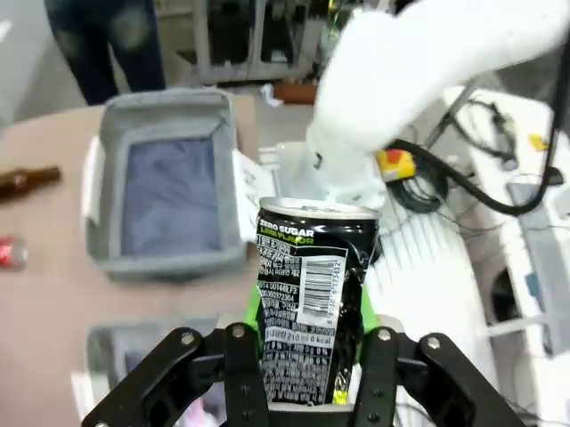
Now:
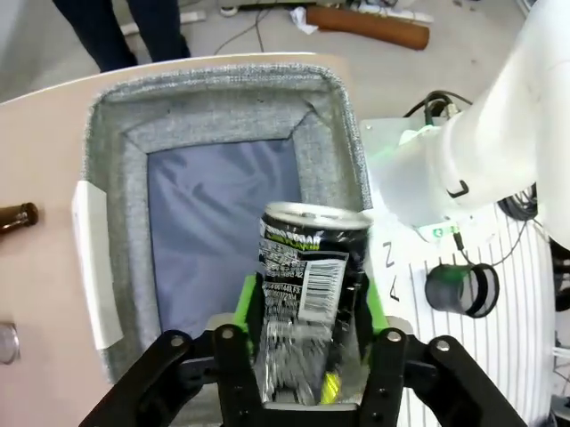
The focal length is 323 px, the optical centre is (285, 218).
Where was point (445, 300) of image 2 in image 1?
hidden
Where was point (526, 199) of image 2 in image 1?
[427, 196]
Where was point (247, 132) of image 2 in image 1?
[186, 134]
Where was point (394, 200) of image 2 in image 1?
[296, 191]
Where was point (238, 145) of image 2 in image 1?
[181, 142]
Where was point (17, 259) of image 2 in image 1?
[38, 205]
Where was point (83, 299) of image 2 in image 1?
[77, 226]
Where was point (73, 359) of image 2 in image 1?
[61, 266]
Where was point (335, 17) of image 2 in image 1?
[295, 90]
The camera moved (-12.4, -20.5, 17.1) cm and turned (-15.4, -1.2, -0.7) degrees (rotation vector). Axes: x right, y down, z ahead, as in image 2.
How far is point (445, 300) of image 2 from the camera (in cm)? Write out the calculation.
Match in image 1: hidden, so can't triangulate
Depth by eye ≈ 44.2 cm
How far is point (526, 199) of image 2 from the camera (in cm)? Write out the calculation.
Match in image 1: (427, 196)
Lens distortion: too large to triangulate
Depth by eye ≈ 52.7 cm
